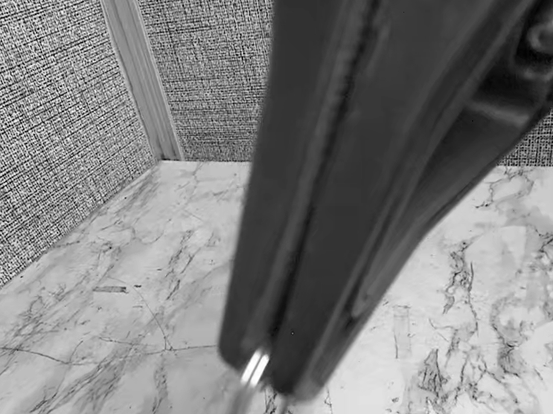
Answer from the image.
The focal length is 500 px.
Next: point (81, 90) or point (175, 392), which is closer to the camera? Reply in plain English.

I'd say point (175, 392).

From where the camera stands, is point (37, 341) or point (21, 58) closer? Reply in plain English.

Point (37, 341) is closer to the camera.

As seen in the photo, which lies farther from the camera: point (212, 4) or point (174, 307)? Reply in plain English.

It's point (212, 4).

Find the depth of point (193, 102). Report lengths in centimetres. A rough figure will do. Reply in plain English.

83 cm from the camera.

